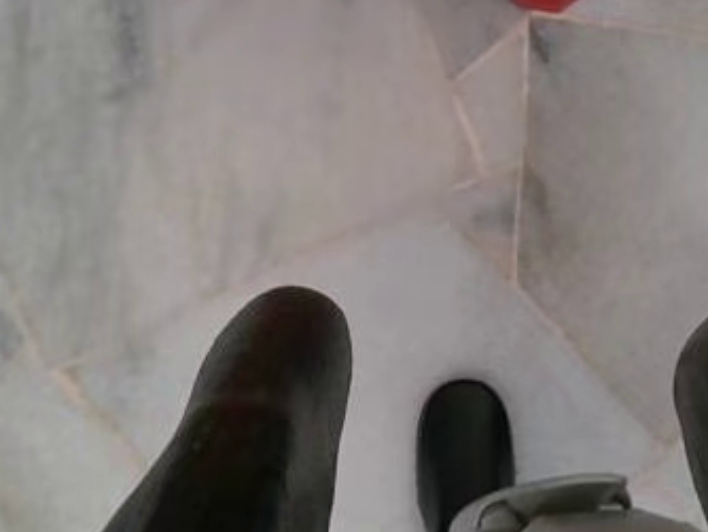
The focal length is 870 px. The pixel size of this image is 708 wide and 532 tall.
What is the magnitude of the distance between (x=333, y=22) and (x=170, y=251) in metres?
0.218

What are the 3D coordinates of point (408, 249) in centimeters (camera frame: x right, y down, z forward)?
(4.2, -1.2, 67.1)

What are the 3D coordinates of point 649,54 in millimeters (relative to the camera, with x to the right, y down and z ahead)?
(233, -167, 675)

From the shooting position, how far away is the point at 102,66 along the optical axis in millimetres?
710

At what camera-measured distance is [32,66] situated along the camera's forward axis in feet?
2.348

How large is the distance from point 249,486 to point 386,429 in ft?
1.967

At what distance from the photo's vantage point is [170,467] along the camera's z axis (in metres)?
0.070

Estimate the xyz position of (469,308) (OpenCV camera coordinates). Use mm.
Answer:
(89, 33, 662)

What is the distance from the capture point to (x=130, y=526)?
0.217 ft

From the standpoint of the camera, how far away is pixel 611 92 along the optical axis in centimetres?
67.4

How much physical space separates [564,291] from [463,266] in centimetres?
8.1

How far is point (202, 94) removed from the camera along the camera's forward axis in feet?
2.296

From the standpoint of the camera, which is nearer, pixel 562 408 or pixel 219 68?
pixel 562 408

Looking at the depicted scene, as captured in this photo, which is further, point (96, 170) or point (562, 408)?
point (96, 170)

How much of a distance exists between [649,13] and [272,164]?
12.61 inches

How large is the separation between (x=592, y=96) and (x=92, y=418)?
0.457 m

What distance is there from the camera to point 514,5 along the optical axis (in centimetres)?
68.7

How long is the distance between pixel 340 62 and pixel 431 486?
1.091 ft

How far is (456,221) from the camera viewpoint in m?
0.671

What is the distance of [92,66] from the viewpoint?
0.711 metres
